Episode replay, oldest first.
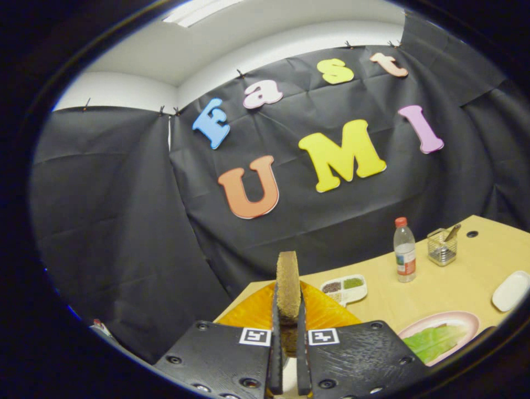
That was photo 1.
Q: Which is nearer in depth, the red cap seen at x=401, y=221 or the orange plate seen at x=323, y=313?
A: The orange plate
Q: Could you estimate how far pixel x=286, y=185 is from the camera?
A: 844mm
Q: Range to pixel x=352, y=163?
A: 737mm
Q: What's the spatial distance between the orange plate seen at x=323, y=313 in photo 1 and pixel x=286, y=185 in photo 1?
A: 782mm
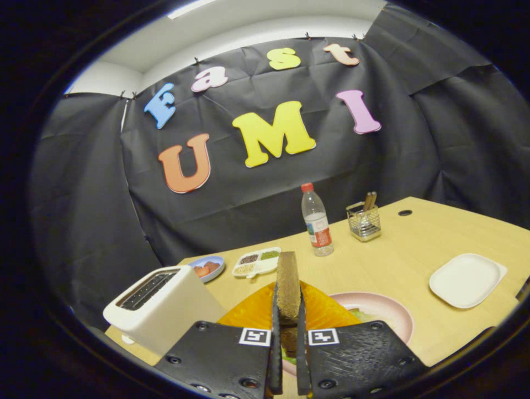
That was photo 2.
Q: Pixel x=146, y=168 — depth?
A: 840mm
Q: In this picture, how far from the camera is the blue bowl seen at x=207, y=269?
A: 563mm
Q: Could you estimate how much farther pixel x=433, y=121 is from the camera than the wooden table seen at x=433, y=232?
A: 241mm
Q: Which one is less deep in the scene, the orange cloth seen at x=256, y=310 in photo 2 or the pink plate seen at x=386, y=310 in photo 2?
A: The orange cloth
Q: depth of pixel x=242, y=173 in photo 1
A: 905mm
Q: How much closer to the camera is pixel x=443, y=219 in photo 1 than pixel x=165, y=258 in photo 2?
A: 310mm
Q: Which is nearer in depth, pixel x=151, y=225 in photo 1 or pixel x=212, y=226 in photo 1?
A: Pixel x=151, y=225 in photo 1
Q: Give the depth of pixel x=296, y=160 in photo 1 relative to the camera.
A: 827mm
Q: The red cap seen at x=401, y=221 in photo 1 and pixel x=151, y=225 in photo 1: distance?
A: 1002mm
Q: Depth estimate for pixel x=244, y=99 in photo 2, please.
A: 807mm
